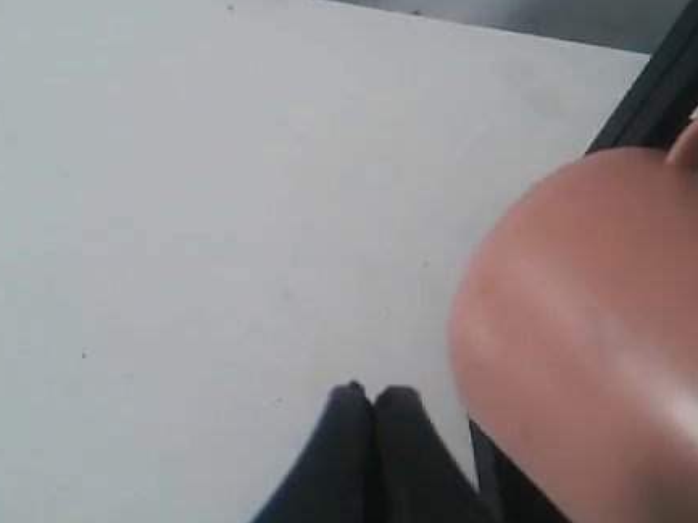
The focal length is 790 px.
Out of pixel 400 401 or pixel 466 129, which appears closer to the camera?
pixel 400 401

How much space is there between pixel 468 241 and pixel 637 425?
1.077 ft

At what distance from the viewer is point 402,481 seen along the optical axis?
89 mm

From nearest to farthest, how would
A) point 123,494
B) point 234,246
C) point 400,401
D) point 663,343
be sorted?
point 400,401 → point 663,343 → point 123,494 → point 234,246

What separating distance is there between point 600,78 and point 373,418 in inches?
21.04

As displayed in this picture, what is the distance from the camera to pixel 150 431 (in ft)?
1.234

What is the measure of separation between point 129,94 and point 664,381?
1.345ft

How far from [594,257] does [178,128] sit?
0.359 meters

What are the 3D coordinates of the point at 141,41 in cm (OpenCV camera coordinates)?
(-13.5, -14.3, 51.6)

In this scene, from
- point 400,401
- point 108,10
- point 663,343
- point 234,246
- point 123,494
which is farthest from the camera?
point 108,10

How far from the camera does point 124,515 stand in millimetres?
354

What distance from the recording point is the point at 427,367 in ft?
1.391

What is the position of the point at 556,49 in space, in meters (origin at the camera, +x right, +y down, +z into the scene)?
(0.157, -0.160, 0.592)

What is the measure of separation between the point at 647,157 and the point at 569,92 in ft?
1.321

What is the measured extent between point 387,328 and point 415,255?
0.053m

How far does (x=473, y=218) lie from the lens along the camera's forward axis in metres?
0.486

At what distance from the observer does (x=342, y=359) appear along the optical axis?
41.6 cm

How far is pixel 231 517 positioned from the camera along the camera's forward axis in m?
0.363

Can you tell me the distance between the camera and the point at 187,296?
41.9 cm

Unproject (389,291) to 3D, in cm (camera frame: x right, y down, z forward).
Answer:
(2.3, 1.7, 44.5)

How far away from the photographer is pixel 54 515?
0.349m

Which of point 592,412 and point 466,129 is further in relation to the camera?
point 466,129

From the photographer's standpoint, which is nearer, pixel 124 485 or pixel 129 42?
pixel 124 485
